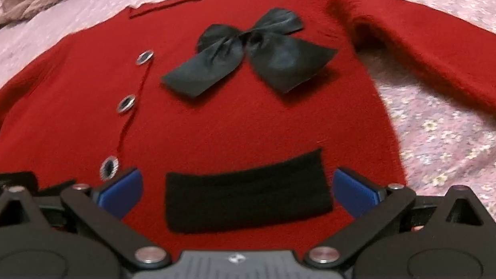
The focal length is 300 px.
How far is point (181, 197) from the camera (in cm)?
20.5
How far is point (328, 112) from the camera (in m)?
0.219
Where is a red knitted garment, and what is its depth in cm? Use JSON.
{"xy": [57, 122], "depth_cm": 28.4}
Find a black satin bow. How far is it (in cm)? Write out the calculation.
Pixel: (285, 61)
Edge pixels: (162, 81), (310, 42)
Size in the image = √((310 − 162)² + (81 − 42)²) = 153 px
True size ≈ 14.6 cm
Depth = focal length × true size ÷ size in the image = 300 × 14.6 ÷ 153 = 28.6 cm
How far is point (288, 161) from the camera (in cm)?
20.1
